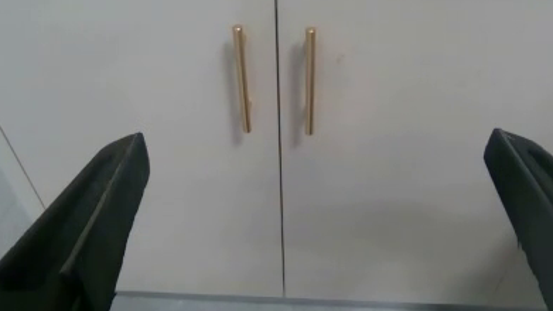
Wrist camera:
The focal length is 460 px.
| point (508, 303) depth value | 36 in |
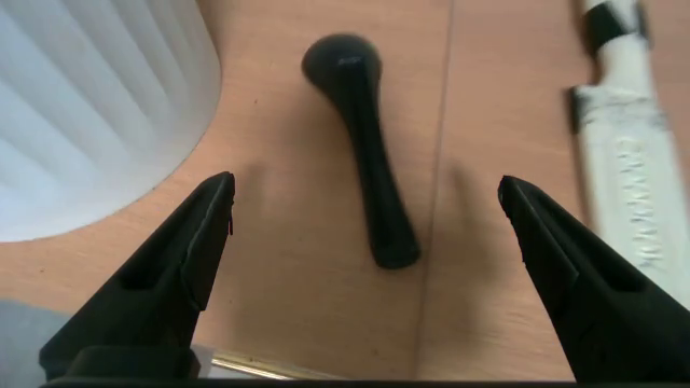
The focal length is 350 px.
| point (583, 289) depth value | 3 in |
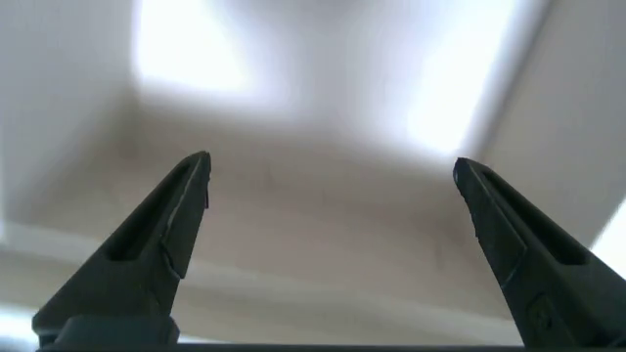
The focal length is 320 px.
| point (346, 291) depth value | 9 in |
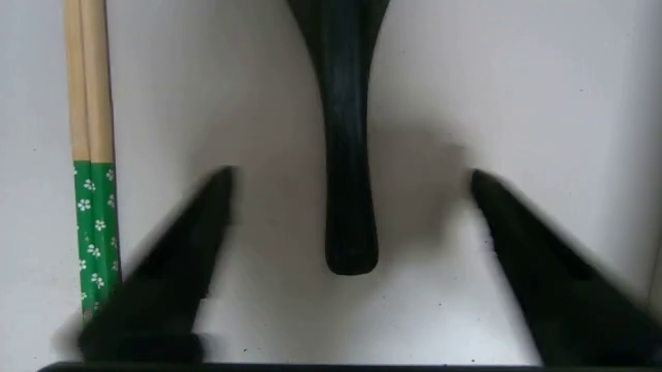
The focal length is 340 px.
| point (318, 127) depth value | 6 in |
